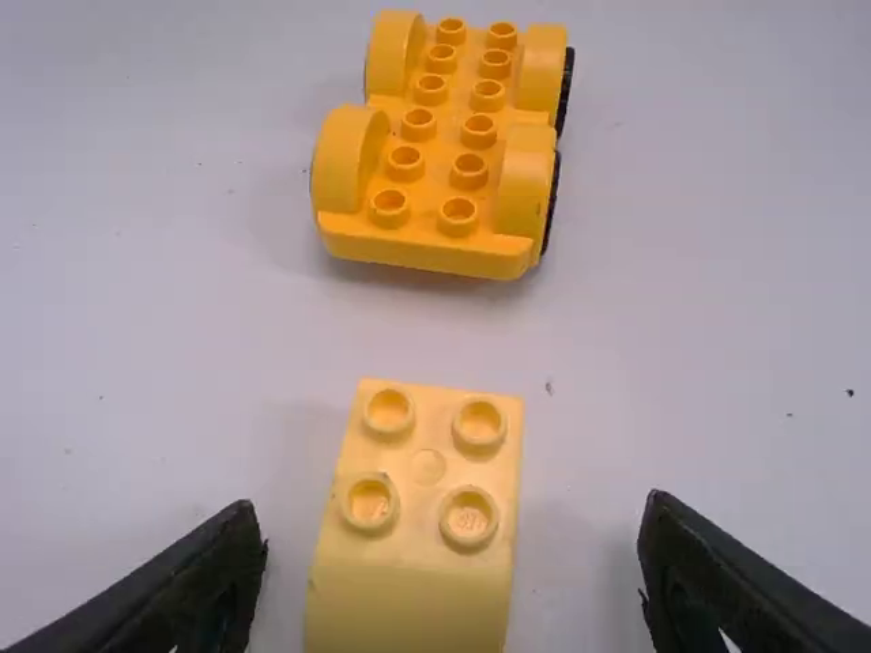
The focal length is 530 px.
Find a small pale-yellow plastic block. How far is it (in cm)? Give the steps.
Location: (413, 544)
Edge pixels: (324, 514), (516, 530)
Size in the image = √((516 - 324)² + (530 - 514)²) = 193 px
True size ≈ 3.0 cm
Depth = focal length × true size / size in the image = 530 × 3.0 / 193 = 8.2 cm
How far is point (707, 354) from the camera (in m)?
0.126
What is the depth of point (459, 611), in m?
0.077
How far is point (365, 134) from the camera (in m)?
0.122
